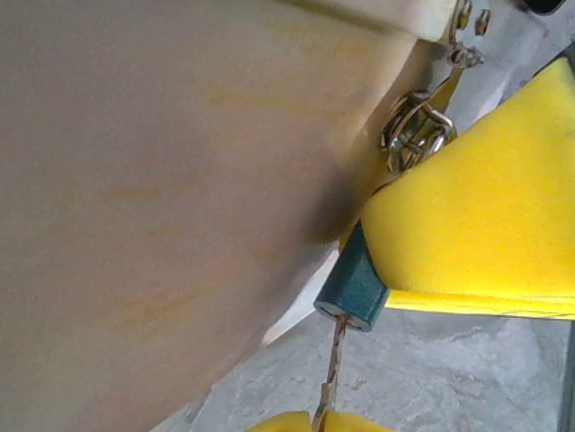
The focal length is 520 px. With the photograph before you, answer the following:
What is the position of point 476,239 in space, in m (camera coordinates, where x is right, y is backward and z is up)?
(0.026, -0.070, -0.003)

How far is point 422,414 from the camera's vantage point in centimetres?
27.9

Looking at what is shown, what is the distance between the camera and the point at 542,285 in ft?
0.21

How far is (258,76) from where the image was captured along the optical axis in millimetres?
61

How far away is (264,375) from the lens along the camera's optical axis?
0.22 metres

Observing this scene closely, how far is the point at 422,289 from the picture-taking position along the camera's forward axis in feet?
0.25

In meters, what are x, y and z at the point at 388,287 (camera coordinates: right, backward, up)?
(0.017, -0.086, -0.012)

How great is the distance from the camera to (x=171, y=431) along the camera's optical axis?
0.18m

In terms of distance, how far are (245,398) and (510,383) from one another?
0.818ft

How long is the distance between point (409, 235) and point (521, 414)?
34.4 cm

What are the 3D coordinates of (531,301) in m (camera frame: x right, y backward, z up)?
(0.034, -0.070, -0.012)

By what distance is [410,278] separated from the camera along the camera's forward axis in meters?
0.08

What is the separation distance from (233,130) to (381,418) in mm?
227

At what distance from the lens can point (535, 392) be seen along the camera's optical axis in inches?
15.34

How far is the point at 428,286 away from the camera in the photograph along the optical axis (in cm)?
7.5
